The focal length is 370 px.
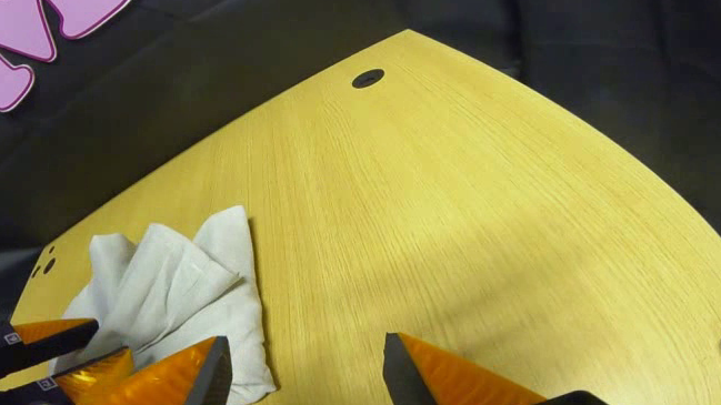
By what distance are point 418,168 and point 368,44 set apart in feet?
1.39

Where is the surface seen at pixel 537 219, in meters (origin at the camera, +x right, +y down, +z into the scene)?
(0.143, 0.016, 0.261)

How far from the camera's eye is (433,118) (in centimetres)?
41.2

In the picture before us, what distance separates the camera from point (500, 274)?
0.24 m

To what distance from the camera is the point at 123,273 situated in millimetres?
303

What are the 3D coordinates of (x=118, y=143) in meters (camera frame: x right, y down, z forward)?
(-0.468, -0.130, 0.569)

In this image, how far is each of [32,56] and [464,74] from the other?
2.272ft

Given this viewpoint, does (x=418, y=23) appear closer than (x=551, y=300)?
No

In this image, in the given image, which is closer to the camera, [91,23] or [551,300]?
[551,300]

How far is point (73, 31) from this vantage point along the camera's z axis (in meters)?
0.37

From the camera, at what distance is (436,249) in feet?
0.93

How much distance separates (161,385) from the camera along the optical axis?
92mm

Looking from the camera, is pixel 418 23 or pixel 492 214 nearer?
pixel 492 214

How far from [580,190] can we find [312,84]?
51.3 centimetres

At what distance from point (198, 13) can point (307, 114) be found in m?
0.27

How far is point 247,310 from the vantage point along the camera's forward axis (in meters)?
0.28

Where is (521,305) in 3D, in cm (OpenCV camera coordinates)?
(11.3, 8.0, 21.9)

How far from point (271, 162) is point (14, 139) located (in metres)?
0.54

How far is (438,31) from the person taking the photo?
0.63m

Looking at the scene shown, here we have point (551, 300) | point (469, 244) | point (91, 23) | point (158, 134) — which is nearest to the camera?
point (551, 300)

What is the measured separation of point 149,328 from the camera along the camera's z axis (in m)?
0.25

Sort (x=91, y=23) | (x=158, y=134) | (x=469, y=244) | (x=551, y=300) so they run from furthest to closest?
(x=158, y=134)
(x=91, y=23)
(x=469, y=244)
(x=551, y=300)

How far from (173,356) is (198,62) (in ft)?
1.90
